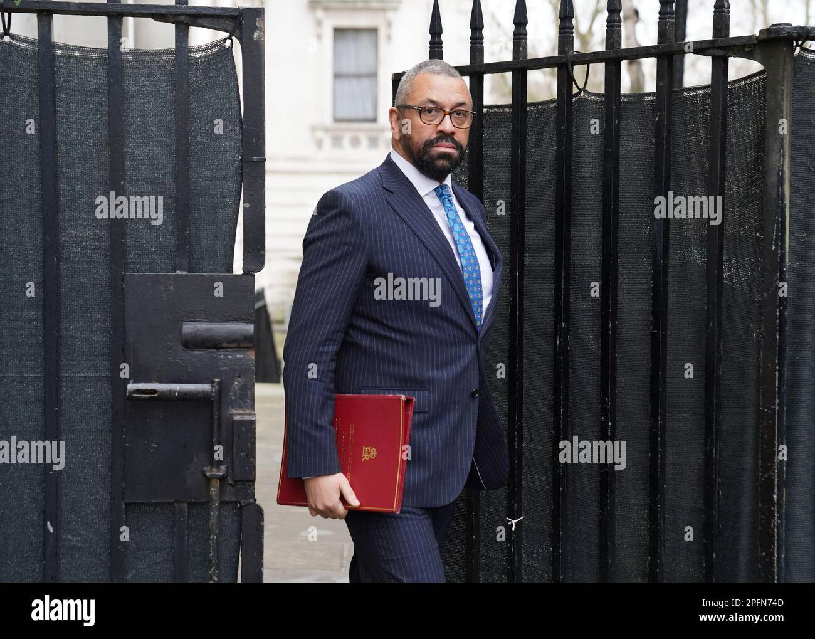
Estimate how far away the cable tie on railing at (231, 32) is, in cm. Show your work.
Edge pixels: (230, 18), (230, 46)
Real size ≈ 9.2 cm
Size in pixels = 46 - 18 = 28 px
Focal length ≈ 1010 px
Distance = focal length * real size / size in pixels = 1010 * 9.2 / 28 = 331.9 cm
